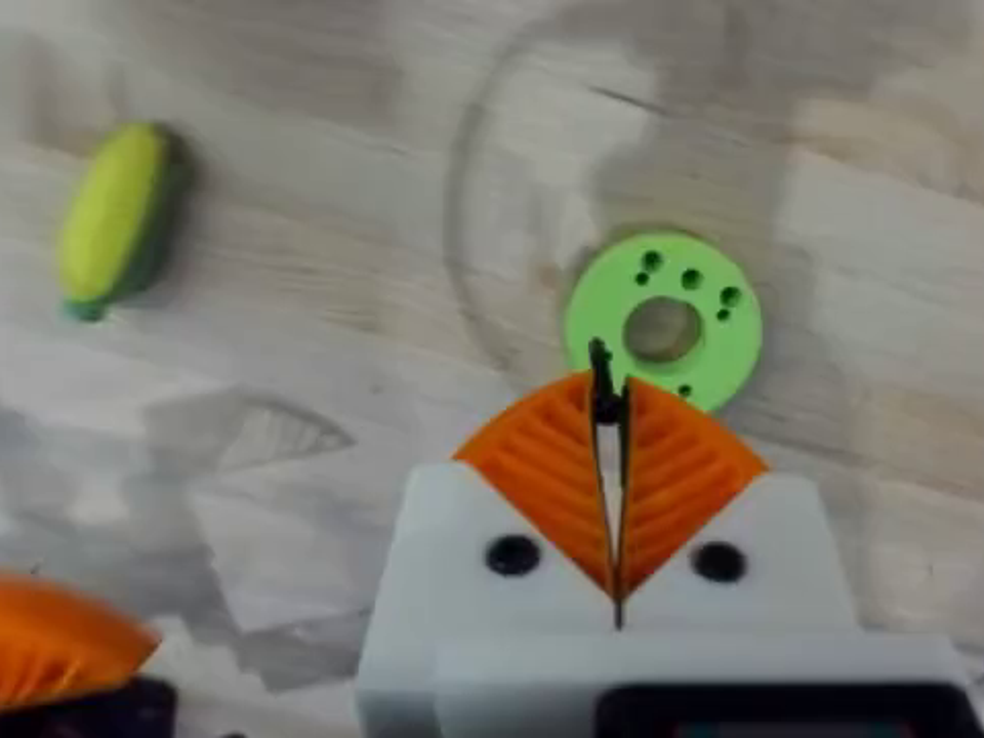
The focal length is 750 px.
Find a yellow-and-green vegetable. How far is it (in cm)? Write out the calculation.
Position in the image: (115, 212)
Opposite edges: (88, 320), (156, 122)
Apparent span = √((156 − 88)² + (320 − 122)²) = 209 px
Actual span ≈ 9.3 cm
Distance from the camera = focal length × actual span / apparent span = 750 × 9.3 / 209 = 33.4 cm
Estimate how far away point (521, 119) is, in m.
0.326
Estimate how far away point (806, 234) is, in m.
0.342
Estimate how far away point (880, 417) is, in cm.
37.1
